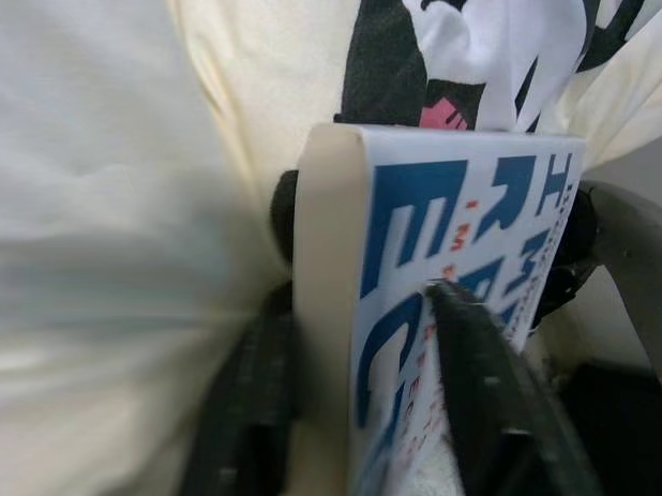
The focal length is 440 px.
### Based on this photo, what's the distance between the spot at (512, 389) and the book at (459, 205) (m)? Answer in JSON.
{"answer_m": 0.046}

### Checking: how far is the spot at (387, 192) from the spot at (78, 193) (m)? Answer in JSON.
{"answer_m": 0.050}

### Measure the spot at (240, 133) to the spot at (110, 133), straight line. (in m) Answer in JSON.
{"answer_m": 0.024}

### Estimate how far from the lens the book at (459, 205) is. (in m) Answer in JSON.
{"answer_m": 0.103}

### What's the as-the-crow-flies distance from the spot at (455, 345) to the spot at (100, 269) (m)? Answer in JSON.
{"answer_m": 0.066}

### Compute the depth of the spot at (78, 193) in camera coordinates. (in m) Answer in JSON.
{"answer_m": 0.067}

